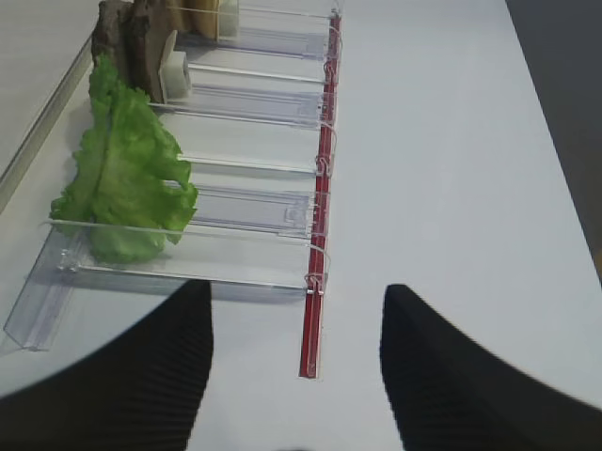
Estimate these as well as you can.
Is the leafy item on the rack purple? No, the leafy item on the rack is green.
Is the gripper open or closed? The gripper is open, with a gap between its two fingers.
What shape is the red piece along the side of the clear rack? It is a long, thin, straight strip.
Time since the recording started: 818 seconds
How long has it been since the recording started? 818 seconds
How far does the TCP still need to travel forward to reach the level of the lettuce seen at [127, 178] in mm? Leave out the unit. 180
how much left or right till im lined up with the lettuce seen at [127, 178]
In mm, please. 112 to the left
